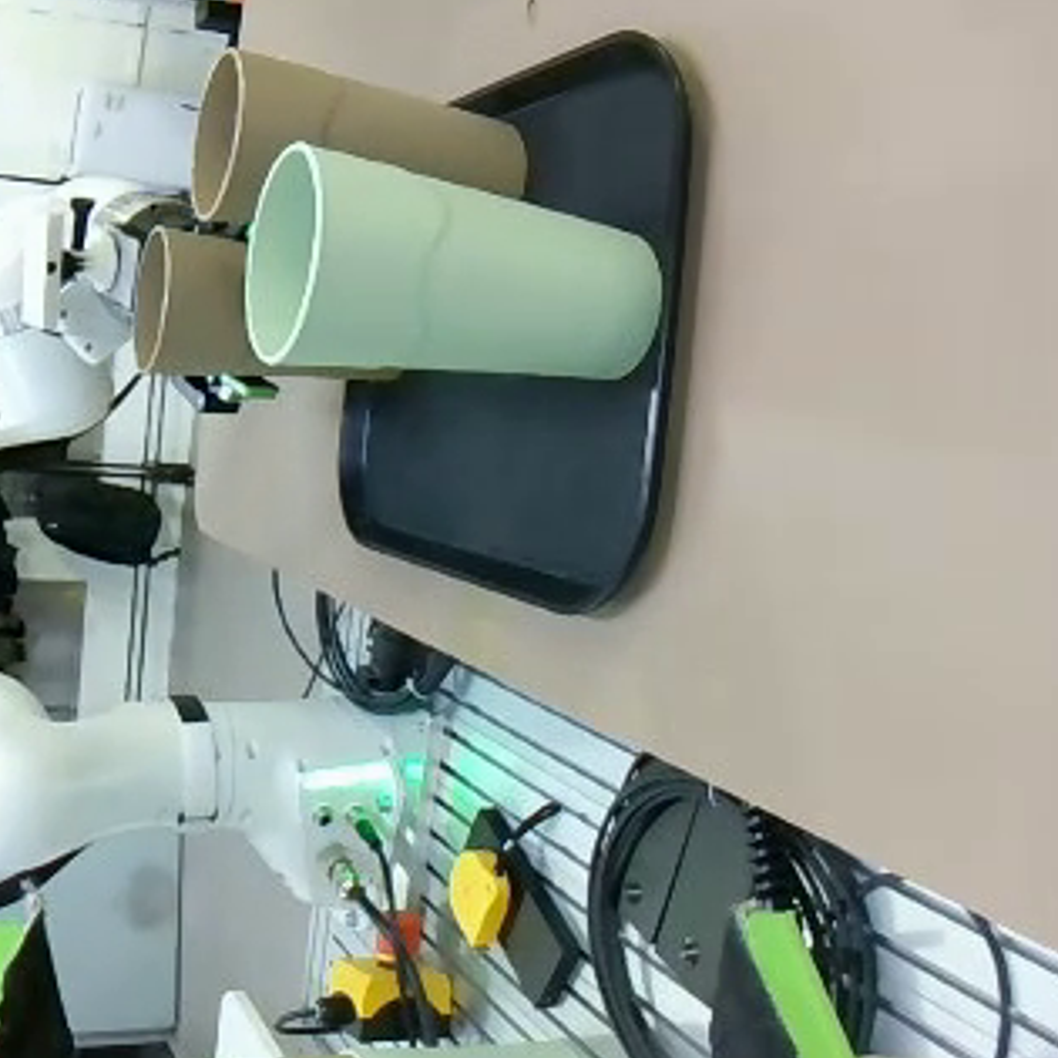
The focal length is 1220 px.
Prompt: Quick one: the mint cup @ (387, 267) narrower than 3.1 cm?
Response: No.

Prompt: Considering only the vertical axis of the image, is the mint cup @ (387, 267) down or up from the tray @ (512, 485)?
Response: up

